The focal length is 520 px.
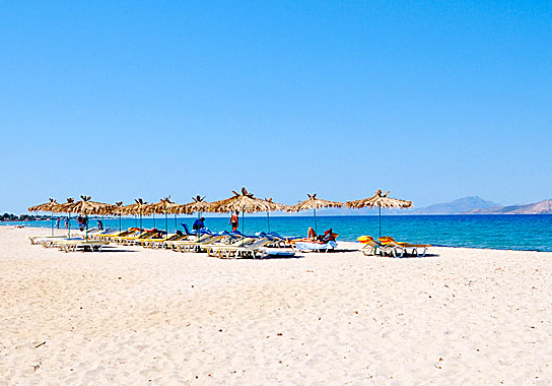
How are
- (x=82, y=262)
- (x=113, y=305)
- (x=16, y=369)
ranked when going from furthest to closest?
(x=82, y=262) > (x=113, y=305) > (x=16, y=369)

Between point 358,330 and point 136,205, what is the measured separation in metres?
30.2

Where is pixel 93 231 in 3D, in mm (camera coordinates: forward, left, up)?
(32629, 10846, -2354)

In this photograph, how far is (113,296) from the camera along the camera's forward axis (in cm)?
1067

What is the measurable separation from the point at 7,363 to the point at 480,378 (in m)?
5.45

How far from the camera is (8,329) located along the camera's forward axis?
7998 mm

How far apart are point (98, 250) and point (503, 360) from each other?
2056 cm

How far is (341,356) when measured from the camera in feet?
20.6

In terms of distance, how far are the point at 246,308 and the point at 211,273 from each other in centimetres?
502

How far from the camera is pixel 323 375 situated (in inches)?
223

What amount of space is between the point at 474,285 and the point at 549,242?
28.5m

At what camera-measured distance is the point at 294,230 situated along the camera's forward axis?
77.2m

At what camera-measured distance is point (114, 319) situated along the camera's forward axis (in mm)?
8579

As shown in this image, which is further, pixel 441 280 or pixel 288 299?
pixel 441 280

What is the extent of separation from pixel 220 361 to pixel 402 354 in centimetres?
222

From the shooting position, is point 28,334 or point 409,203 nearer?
point 28,334

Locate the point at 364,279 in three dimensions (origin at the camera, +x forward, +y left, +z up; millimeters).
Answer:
(11955, -2066, -2023)

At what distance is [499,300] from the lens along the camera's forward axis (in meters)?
9.13

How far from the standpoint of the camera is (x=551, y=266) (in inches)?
591

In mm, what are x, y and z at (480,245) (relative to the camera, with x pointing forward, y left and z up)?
(32569, -13163, -3367)

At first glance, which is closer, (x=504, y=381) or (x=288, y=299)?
(x=504, y=381)

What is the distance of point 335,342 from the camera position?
268 inches

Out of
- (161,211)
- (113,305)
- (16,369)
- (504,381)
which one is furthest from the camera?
(161,211)
